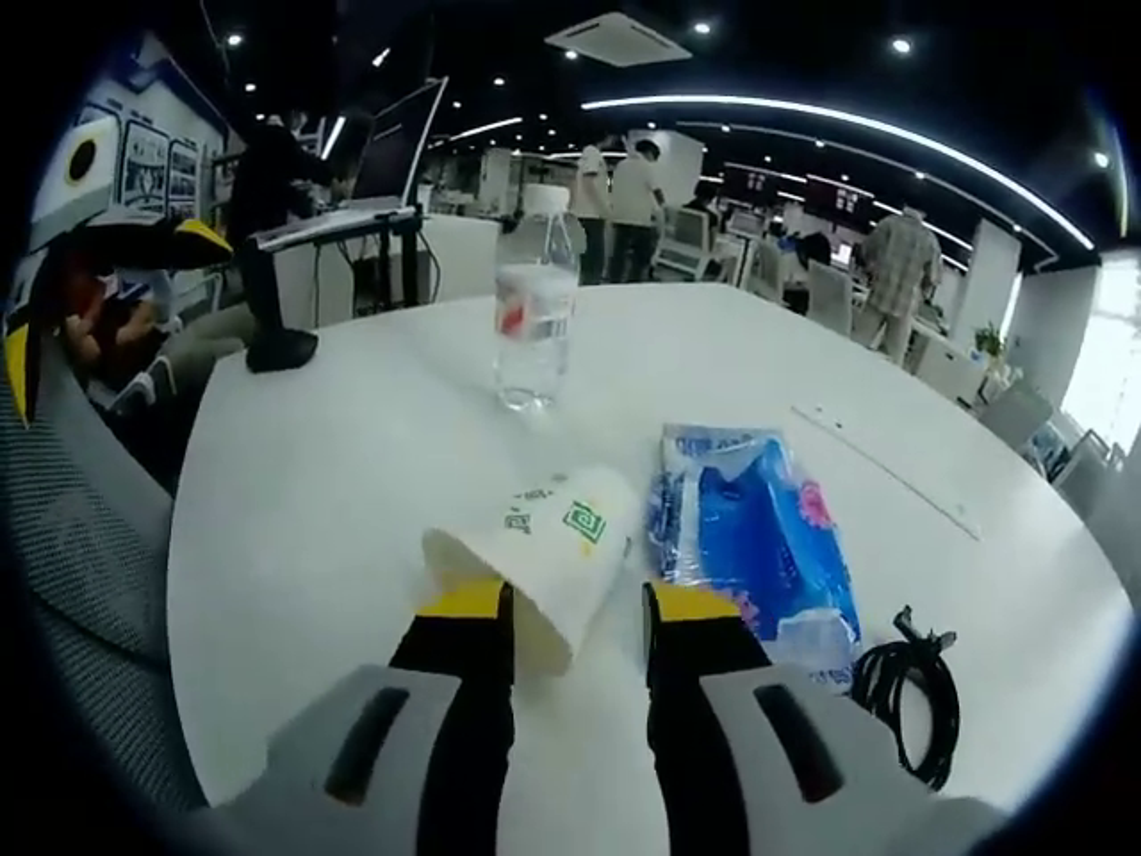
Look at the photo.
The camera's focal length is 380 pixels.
1. If a cursor that belongs on the paper cup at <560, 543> sat on the blue plastic packet at <742, 526> instead, which way would it be off, left or right?
right
2. Would the paper cup lead if the blue plastic packet at <742, 526> and the paper cup got reeled in toward the camera together?
yes
3. If the bottle at <537, 277> is to end up where the blue plastic packet at <742, 526> is now, must it go right or left in the camera view?
right
4. If you read the image row by row starting at the top edge, which of the bottle at <537, 277> or the paper cup comes up first?
the bottle
5. In 'the blue plastic packet at <742, 526> is ___ the camera than the paper cup', which phrase, closer to or farther from, would make the sentence right?
farther from
6. Discarding the one that sits higher in the picture, which of the bottle at <537, 277> or the paper cup is kept?
the paper cup
